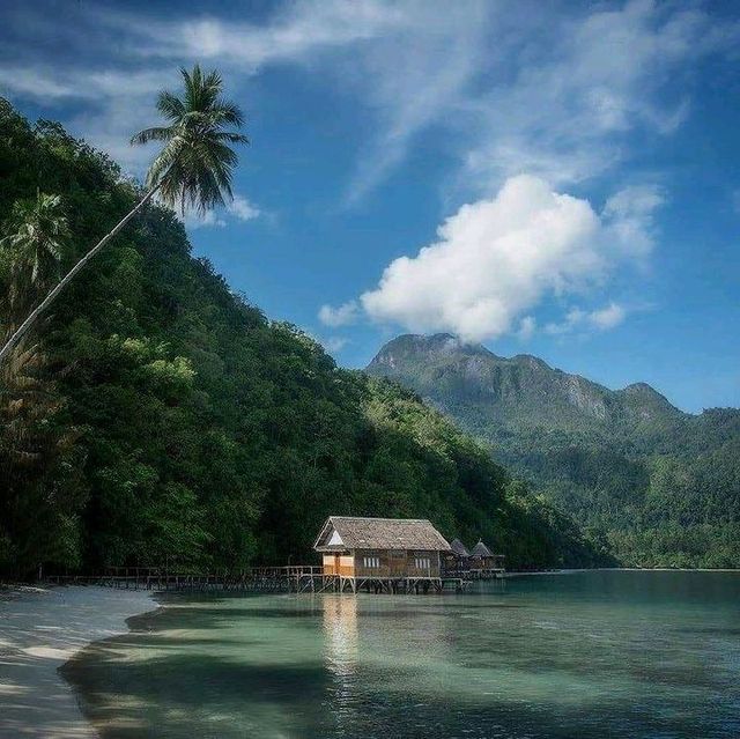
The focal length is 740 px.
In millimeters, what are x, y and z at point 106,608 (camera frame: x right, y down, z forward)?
(-10479, 9534, 29547)

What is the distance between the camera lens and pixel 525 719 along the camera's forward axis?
42.8 ft

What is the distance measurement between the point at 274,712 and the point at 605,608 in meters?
33.2

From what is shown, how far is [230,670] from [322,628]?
10.9 meters

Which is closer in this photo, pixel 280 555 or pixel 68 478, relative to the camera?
pixel 68 478

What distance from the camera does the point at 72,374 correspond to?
44.2 meters

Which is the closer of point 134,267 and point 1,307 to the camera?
point 1,307

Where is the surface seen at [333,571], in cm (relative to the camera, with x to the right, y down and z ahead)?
(-265, 1470, 5388)

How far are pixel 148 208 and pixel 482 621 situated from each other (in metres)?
59.4

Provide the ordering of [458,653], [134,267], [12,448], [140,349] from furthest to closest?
[134,267]
[140,349]
[12,448]
[458,653]

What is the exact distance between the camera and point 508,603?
148 ft

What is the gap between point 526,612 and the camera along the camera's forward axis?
123 feet

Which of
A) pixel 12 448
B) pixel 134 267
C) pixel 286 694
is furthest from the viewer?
pixel 134 267

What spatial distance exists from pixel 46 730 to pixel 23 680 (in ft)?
12.5

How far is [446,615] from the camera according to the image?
114ft

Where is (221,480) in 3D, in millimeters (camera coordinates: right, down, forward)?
(-10322, 7712, 51531)

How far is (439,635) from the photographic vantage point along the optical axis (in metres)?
25.8

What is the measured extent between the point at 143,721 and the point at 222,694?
2543 millimetres

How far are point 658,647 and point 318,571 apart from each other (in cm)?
3890

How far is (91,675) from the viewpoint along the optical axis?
1581 centimetres

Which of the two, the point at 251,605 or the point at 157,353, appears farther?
the point at 157,353

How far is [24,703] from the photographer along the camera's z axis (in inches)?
486

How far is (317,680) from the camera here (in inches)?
651
